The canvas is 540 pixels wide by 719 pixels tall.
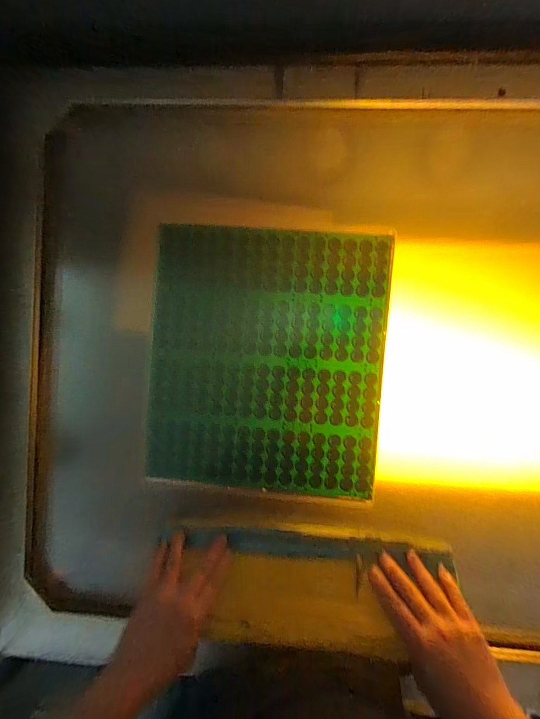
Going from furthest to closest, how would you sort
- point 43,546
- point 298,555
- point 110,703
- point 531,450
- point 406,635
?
point 531,450 > point 43,546 > point 298,555 > point 406,635 > point 110,703

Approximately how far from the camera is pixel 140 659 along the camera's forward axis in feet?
1.21

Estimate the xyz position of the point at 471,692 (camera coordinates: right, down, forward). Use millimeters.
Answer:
(208, 344, 350)

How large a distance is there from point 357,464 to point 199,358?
0.28m

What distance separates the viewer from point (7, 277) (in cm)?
53.8

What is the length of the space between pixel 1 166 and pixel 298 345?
541 mm

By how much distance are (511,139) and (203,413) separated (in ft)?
2.19

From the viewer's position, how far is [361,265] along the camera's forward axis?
0.48 metres

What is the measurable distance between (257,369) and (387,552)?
0.31m

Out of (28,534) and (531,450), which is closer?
(28,534)

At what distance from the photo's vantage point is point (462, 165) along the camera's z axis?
62.1 centimetres

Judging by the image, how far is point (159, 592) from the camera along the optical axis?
413 mm

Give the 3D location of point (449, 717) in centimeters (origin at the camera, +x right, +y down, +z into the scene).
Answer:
(18.7, 37.2, 35.2)

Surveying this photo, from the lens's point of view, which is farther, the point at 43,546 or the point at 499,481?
the point at 499,481

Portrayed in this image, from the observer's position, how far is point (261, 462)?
0.49m

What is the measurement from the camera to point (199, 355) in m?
0.50

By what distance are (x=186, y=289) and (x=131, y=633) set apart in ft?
1.40

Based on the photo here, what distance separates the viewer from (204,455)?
497 millimetres

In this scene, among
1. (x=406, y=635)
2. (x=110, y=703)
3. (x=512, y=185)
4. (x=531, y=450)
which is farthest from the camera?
(x=531, y=450)

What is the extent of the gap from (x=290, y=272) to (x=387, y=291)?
0.14 metres

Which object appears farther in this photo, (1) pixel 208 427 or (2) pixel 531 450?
(2) pixel 531 450

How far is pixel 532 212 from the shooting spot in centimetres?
61.5

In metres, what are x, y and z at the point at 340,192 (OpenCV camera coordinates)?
(0.144, -0.340, 0.689)
